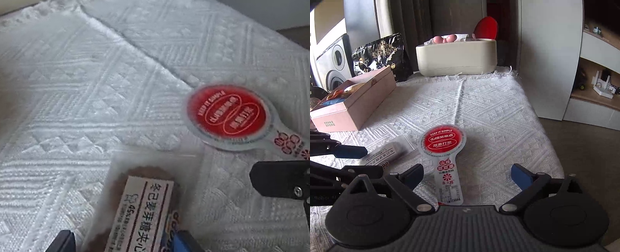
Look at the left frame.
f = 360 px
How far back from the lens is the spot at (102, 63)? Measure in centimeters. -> Depth: 28.5 centimeters.
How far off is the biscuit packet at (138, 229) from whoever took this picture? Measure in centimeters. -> 16.3 centimeters, roughly.
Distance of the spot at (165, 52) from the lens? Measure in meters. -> 0.297 meters, roughly.
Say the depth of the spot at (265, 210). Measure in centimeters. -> Depth: 18.1 centimeters.
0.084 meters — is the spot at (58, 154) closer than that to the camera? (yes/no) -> no
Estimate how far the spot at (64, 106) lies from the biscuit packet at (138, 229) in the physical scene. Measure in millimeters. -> Somewhere around 116 millimeters.
